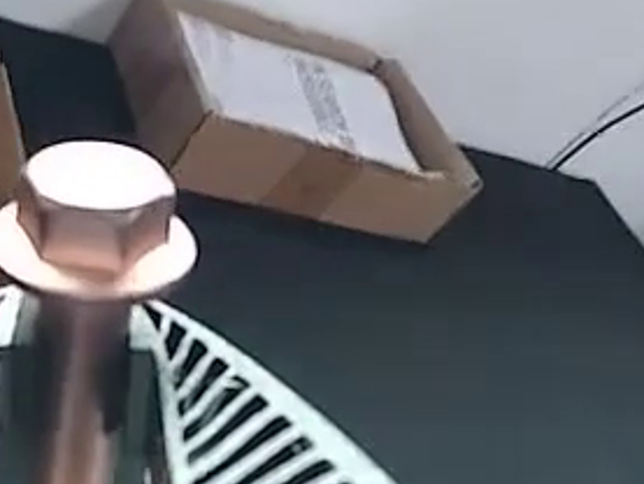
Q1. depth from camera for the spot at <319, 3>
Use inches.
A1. Roughly 23.8 in.

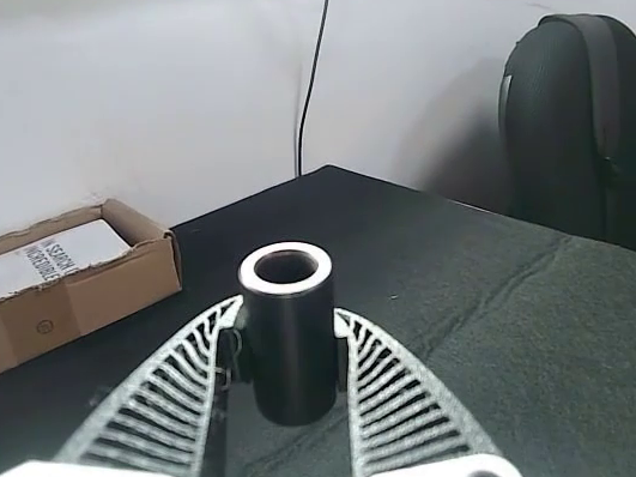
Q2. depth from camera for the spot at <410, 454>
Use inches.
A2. Roughly 3.4 in.

